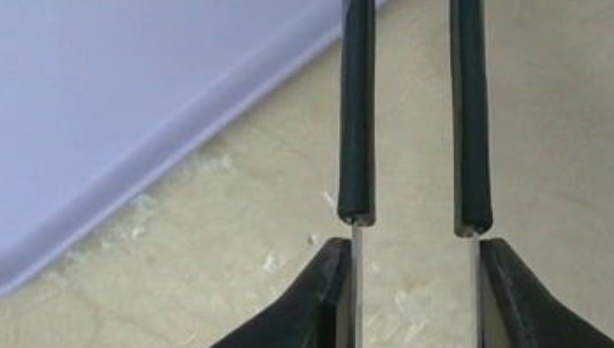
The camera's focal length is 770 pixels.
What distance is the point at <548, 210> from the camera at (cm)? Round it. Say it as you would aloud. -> Twenty-two centimetres.
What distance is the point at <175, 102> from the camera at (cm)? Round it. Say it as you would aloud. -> Twenty-one centimetres.
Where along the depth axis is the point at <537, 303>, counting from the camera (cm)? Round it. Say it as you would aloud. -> Ten centimetres.
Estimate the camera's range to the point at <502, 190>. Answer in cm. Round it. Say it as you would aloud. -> Twenty-two centimetres.
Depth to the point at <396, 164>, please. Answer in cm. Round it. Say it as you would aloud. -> Twenty-two centimetres.
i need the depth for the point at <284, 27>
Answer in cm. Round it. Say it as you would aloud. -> Twenty centimetres.
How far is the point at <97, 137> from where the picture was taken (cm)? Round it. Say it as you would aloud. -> Twenty-one centimetres.
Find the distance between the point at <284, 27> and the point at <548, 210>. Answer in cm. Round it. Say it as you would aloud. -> Nine centimetres.
